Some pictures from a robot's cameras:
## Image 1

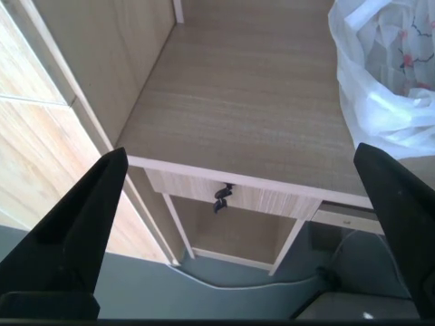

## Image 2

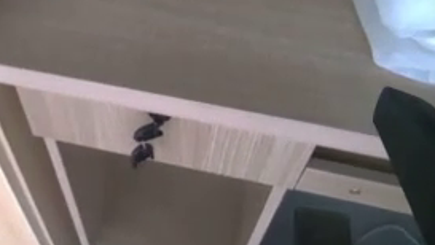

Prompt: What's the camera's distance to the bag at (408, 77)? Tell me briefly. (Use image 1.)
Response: Somewhere near 44.3 centimetres.

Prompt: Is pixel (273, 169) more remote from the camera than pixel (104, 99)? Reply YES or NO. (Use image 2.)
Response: YES

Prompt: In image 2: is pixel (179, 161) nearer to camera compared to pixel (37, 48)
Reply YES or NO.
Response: NO

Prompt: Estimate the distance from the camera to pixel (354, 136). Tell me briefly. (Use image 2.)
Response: 42.4 centimetres.

